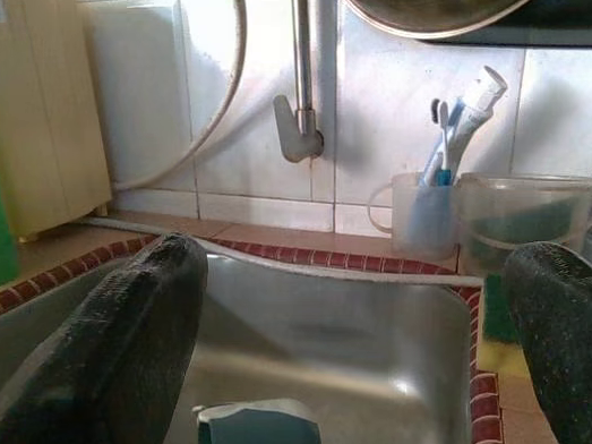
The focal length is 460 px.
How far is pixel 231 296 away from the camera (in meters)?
0.51

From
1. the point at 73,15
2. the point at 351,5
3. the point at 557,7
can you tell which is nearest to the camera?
the point at 557,7

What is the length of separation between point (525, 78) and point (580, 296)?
43.0cm

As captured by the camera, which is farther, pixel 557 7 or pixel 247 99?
pixel 247 99

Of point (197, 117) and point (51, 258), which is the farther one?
point (197, 117)

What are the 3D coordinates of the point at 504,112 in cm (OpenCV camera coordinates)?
(20.9, -11.0, 44.8)

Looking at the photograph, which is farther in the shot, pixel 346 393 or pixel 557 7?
pixel 346 393

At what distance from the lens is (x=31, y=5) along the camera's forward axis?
1.576 feet

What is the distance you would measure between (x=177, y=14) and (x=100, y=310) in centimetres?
54.6

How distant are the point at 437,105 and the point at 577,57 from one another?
158 mm

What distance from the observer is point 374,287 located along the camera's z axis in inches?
17.45

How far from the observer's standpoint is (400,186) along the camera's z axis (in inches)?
17.77

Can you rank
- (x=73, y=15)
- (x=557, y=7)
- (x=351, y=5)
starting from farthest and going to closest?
(x=73, y=15)
(x=351, y=5)
(x=557, y=7)

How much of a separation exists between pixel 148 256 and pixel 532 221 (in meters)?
0.35

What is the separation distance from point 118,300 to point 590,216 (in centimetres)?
39.9

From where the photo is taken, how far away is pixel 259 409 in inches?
14.40

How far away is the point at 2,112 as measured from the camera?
0.46 meters

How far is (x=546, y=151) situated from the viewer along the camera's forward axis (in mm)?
445

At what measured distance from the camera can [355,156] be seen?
51.3 centimetres

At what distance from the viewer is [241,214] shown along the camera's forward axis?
582 millimetres

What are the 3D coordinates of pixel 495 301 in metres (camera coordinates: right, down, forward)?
(0.143, 0.057, 0.316)

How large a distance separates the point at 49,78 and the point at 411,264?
43.2 cm

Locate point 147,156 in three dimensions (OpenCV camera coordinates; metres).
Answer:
(-0.193, -0.085, 0.604)
